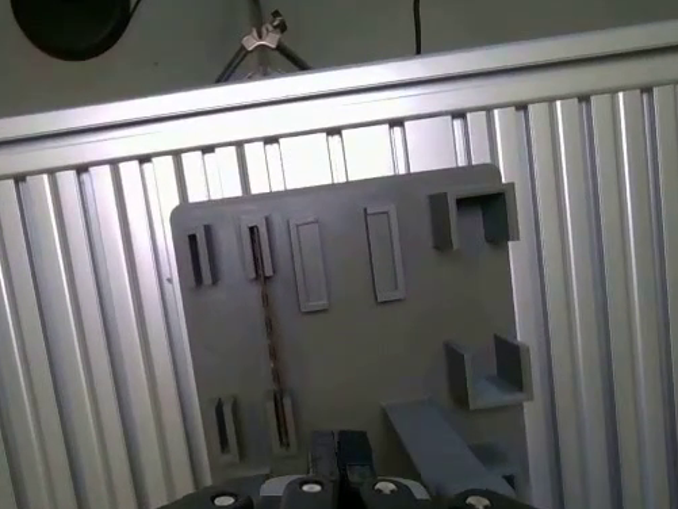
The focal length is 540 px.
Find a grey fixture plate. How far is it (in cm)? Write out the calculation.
Position in the image: (389, 268)
Opposite edges: (194, 370), (515, 327)
Apparent size = sqrt((515 - 194)^2 + (370 - 327)^2) = 324 px
Real size ≈ 20.6 cm
Depth = focal length * real size / apparent size = 540 * 20.6 / 324 = 34.3 cm
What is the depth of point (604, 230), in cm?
34.0
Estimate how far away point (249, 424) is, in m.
0.34
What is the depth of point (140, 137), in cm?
33.1
